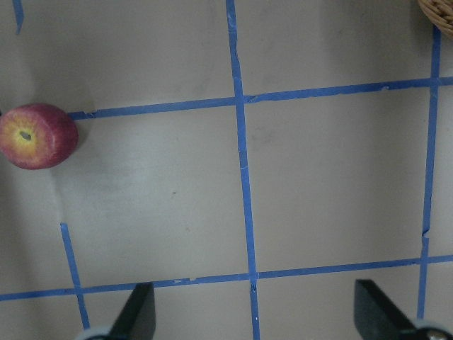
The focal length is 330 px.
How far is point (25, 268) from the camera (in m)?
0.450
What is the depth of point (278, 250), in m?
0.445
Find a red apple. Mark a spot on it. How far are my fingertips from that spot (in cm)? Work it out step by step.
Where the fingertips would meet: at (252, 288), depth ≈ 16.0 cm
Red apple: at (38, 134), depth ≈ 34.4 cm
Forward = object depth − fingertip depth = 34.4 − 16.0 = 18.4 cm
Right of the fingertips ≈ -21.0 cm
Down from the fingertips ≈ -9.5 cm
Distance = √(forward² + right² + down²) = √(18.4² + (-21.0)² + (-9.5)²) = 29.5 cm
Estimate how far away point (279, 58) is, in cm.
38.5
